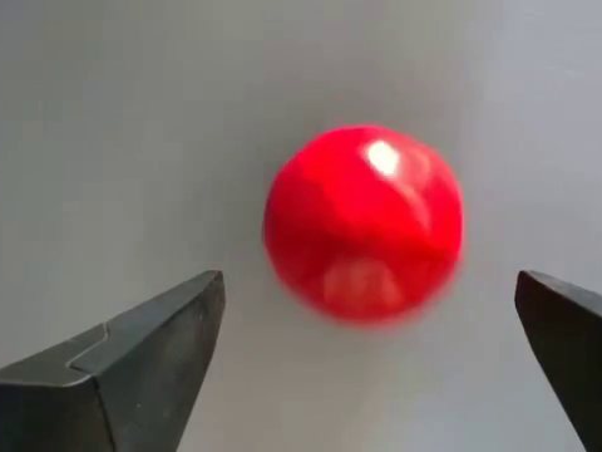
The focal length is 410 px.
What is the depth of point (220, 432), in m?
0.19
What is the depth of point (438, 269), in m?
0.16
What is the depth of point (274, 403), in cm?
19.3
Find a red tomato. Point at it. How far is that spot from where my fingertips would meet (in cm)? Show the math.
Where the fingertips would meet: pixel (383, 295), depth: about 10.9 cm
Red tomato: pixel (364, 219), depth: about 14.3 cm
Ahead = object depth - fingertip depth = 14.3 - 10.9 = 3.4 cm
Right of the fingertips: about -0.3 cm
Down from the fingertips: about -2.1 cm
Straight-line distance = sqrt(ahead^2 + right^2 + down^2) = sqrt(3.4^2 + (-0.3)^2 + (-2.1)^2) = 4.0 cm
